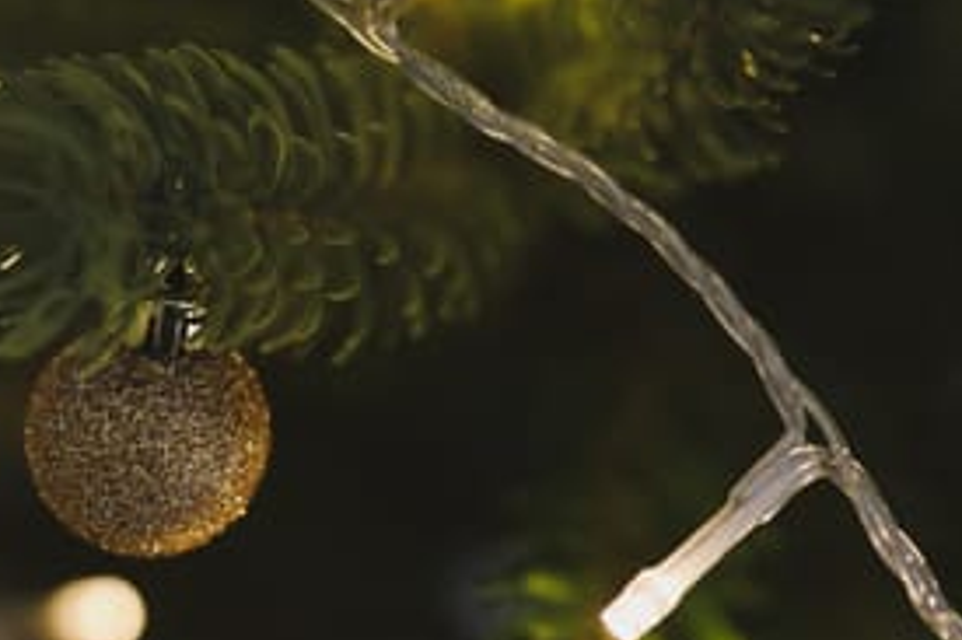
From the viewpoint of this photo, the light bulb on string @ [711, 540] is 326 mm away.
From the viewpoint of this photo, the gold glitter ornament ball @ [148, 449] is 354 mm away.
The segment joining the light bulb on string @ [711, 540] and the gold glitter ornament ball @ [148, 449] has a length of 68 mm.
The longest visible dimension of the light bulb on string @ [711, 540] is 30 mm.
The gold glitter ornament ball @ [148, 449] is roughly 28 mm across.
